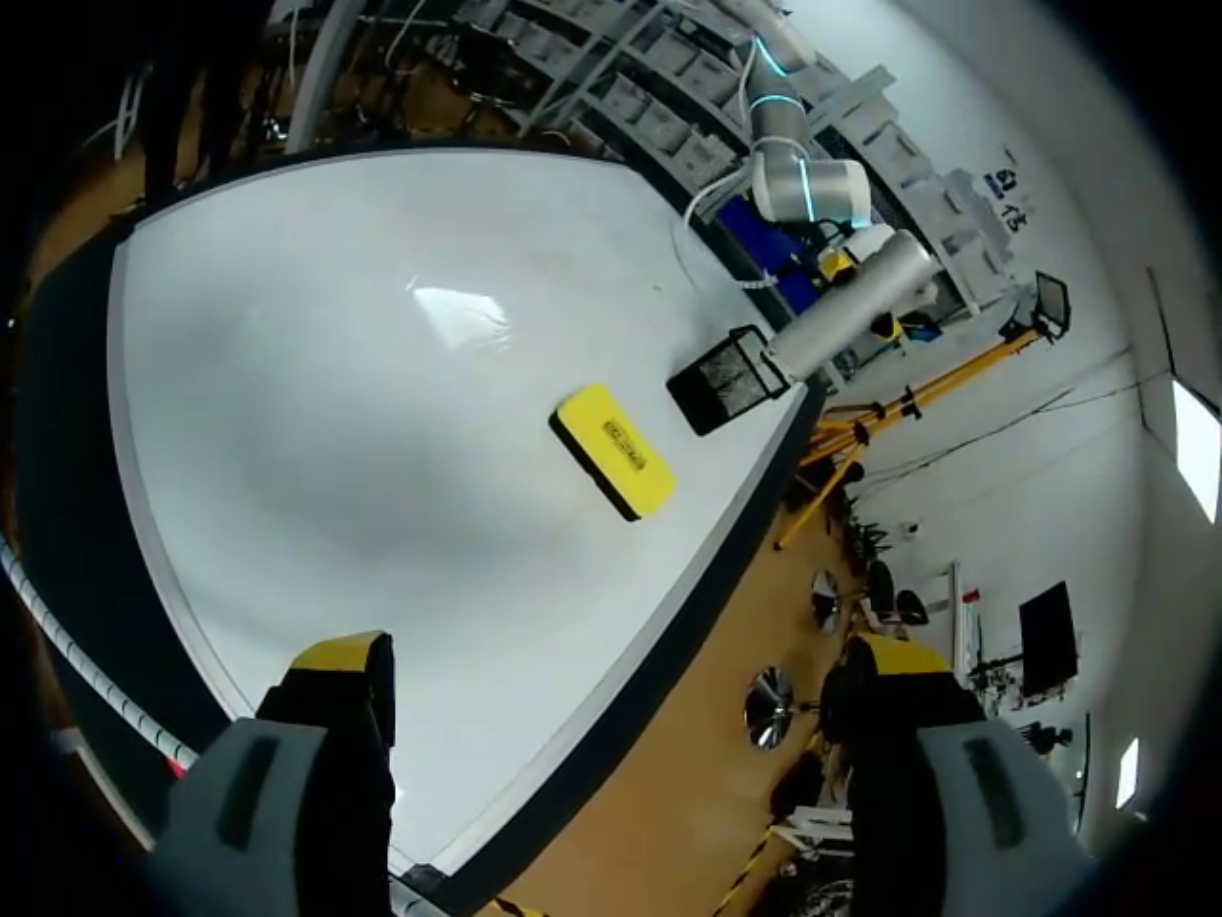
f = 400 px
Tell me the actual length of the eraser at (615, 453). Tell me briefly.
Maybe 4.3 inches.
At what distance from the camera does the eraser at (615, 453) appear? Tell me briefly.
Somewhere near 12.2 inches.
